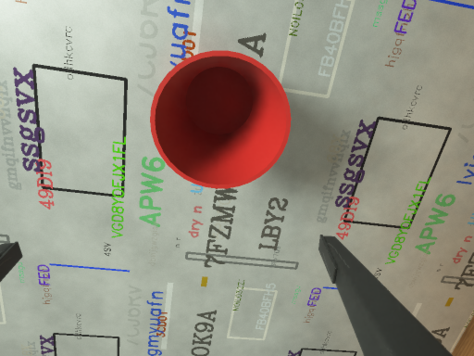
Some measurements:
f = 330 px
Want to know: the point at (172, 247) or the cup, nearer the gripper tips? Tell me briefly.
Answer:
It would be the cup.
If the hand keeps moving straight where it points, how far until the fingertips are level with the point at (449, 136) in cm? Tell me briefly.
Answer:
Close to 21.0 cm.
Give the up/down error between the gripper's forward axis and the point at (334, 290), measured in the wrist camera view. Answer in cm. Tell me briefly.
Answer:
A correction of 21.4 cm down.
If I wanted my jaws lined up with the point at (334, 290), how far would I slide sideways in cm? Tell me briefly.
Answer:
Just about 13.7 cm to the right.
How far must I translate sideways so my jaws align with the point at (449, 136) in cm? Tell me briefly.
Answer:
Something like 22.5 cm to the right.
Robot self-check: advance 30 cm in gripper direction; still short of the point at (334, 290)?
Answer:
No
